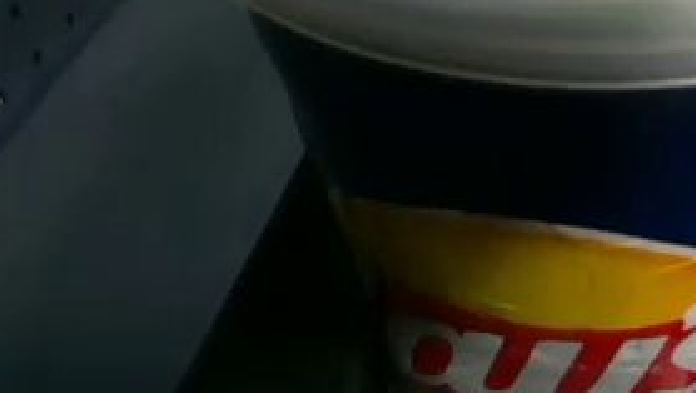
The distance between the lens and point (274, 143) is 335mm.
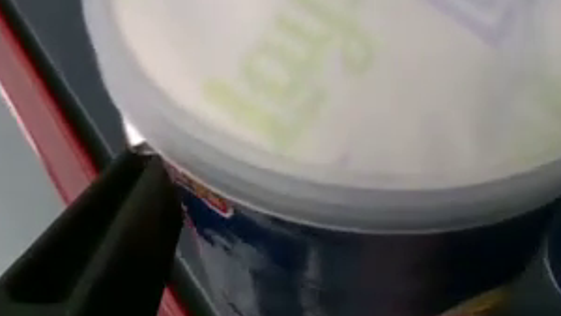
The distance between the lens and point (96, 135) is 324mm.
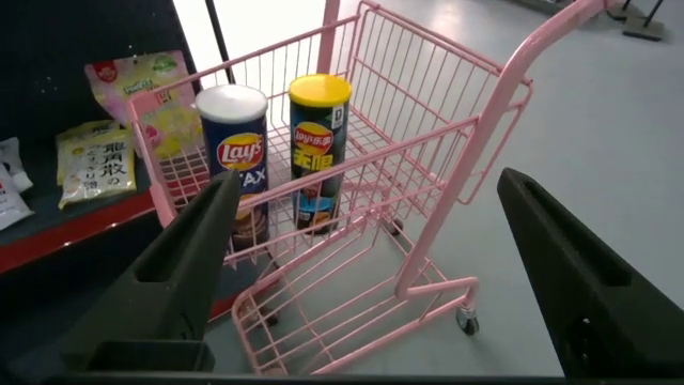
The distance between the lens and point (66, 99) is 765mm.
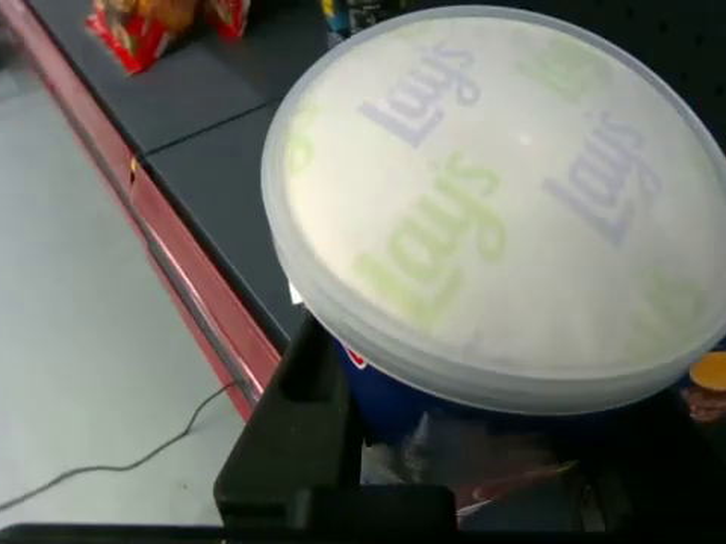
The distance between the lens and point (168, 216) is 436mm.
